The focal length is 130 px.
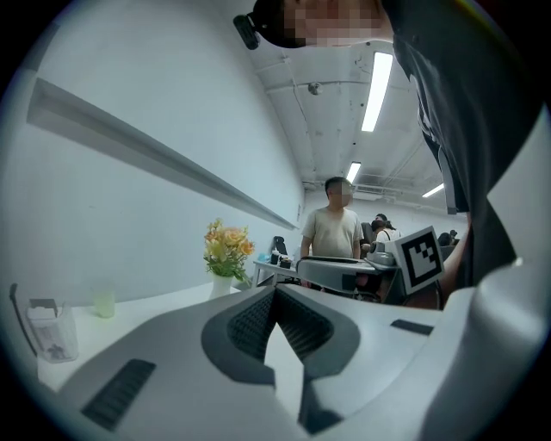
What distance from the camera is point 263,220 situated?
2178mm

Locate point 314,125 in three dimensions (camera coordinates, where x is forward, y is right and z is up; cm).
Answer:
(227.1, 81.9, 199.4)

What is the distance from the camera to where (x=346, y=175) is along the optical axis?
12.877ft

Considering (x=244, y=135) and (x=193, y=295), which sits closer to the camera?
(x=193, y=295)

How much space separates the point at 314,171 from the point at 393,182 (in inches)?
117.78

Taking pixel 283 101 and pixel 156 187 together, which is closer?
pixel 156 187

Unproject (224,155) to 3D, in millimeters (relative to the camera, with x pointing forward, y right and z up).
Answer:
(1032, -448, 582)

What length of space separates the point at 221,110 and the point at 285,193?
2087 mm

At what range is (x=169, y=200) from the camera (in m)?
0.735

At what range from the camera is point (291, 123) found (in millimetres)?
2140

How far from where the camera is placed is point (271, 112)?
172.8 centimetres

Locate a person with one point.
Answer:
[331,232]

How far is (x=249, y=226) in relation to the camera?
1.778 metres

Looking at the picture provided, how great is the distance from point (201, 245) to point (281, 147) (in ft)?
7.357

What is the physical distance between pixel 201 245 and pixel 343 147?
3.533 m

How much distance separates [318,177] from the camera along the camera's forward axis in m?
4.415

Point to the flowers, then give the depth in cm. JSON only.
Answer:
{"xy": [225, 245], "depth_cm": 29.5}

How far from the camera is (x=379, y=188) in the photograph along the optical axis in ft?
11.978

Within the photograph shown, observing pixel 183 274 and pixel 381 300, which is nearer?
pixel 381 300
